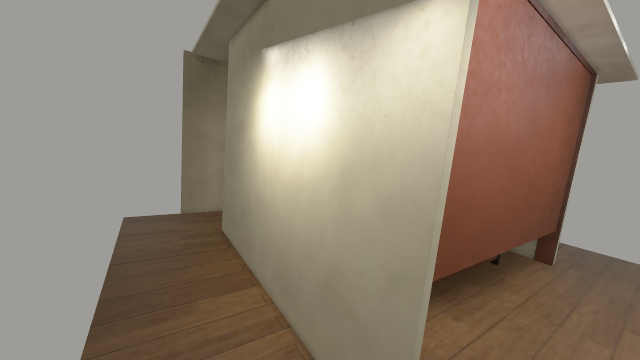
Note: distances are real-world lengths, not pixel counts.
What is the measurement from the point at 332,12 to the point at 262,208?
1.50 meters

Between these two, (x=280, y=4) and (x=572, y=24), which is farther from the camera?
(x=572, y=24)

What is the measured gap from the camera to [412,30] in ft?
2.98

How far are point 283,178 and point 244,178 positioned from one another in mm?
897

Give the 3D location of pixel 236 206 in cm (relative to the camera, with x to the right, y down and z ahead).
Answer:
(-93.2, 29.6, 276.3)

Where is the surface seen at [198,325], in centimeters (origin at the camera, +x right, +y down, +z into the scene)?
(-79.6, 95.3, 162.2)

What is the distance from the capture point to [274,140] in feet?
6.28

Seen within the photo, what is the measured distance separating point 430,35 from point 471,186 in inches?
45.33

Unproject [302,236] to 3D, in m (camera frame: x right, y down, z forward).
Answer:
(-0.111, 0.357, 1.564)

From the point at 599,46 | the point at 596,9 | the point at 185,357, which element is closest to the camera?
the point at 185,357

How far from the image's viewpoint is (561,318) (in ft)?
6.77

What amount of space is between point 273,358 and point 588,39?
356.4 centimetres

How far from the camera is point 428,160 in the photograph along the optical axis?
855 millimetres

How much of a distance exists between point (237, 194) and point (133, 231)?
1457mm

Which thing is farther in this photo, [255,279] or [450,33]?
[255,279]

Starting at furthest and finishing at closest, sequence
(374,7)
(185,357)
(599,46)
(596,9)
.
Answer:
1. (599,46)
2. (596,9)
3. (185,357)
4. (374,7)

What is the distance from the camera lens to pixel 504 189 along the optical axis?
6.461 ft

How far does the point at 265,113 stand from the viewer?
206.4 centimetres

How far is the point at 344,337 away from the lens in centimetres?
122.6

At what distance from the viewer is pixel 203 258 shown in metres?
2.51

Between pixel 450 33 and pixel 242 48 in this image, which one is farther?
pixel 242 48

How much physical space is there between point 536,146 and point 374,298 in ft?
7.25

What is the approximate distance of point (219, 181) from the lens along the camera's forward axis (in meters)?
4.08
